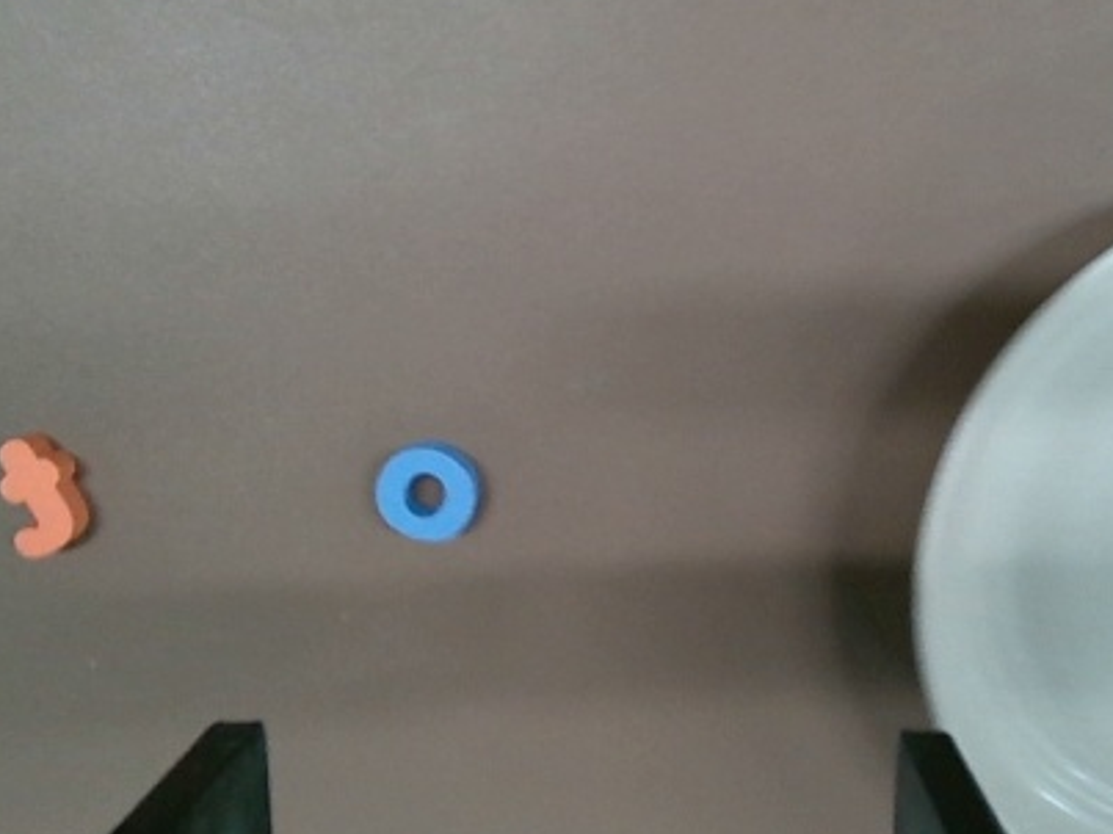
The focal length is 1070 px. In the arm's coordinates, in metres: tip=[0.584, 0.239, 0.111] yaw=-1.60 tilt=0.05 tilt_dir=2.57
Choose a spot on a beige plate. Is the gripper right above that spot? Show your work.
Beige plate: at (1014, 528)
Where the gripper would land: (626, 527)
Offset right in the image ~ 0.098 m
Offset up in the image ~ 0.001 m
Image right, in the arm's axes = (cos(yaw), sin(yaw)) = (cos(-1.60), sin(-1.60)) = (-0.029, -1.000)
Image up, in the arm's axes = (-sin(yaw), cos(yaw)) = (1.000, -0.029)
Move = offset right * image right + offset up * image up = 0.098 * (-0.029, -1.000) + 0.001 * (1.000, -0.029) = (-0.002, -0.098) m
Target = tip + move = (0.584, 0.239) + (-0.002, -0.098) = (0.582, 0.141) m
Distance to move = sqrt((-0.002)**2 + (-0.098)**2) = 0.098 m
Lined up (within 0.02 m)? 0.098 >= 0.02, so no
